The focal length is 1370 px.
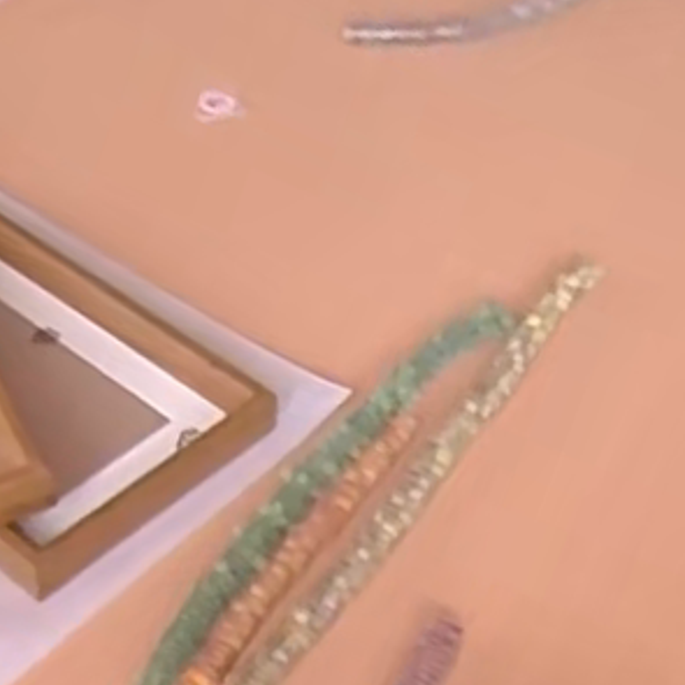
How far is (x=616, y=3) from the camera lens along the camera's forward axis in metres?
0.963

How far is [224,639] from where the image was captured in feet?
1.816

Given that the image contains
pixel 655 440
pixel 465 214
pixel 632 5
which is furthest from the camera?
pixel 632 5

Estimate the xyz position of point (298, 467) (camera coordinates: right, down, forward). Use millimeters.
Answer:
(-20, 58, 626)

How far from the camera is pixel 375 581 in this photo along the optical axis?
0.582 meters

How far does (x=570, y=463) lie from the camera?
66.1 centimetres

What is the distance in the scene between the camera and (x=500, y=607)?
580 mm

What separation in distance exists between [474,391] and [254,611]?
174 mm

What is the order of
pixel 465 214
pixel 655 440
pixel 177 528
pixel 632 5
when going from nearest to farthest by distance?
1. pixel 177 528
2. pixel 655 440
3. pixel 465 214
4. pixel 632 5

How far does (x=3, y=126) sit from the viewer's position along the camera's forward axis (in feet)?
2.736

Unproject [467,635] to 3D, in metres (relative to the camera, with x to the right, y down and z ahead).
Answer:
(0.053, 0.123, 0.566)

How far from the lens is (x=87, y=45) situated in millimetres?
880

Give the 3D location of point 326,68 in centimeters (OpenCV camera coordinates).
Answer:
(-1.0, -17.2, 88.6)

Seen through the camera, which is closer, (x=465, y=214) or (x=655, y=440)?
(x=655, y=440)

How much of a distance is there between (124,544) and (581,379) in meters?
0.253

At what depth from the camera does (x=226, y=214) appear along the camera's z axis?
806mm

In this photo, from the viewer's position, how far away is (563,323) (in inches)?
28.58

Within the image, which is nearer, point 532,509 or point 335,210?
point 532,509

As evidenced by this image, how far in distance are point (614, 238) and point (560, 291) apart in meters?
0.066

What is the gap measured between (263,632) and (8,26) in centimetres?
49.1

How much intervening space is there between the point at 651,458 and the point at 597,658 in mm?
138

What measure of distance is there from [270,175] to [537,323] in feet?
0.672

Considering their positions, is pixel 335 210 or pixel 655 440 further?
pixel 335 210
